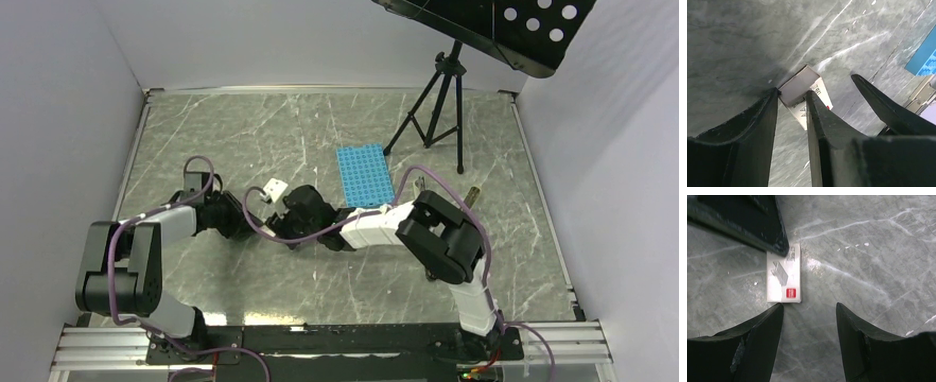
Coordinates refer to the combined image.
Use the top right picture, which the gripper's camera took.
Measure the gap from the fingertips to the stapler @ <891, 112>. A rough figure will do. 9 centimeters
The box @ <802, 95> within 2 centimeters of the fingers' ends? Yep
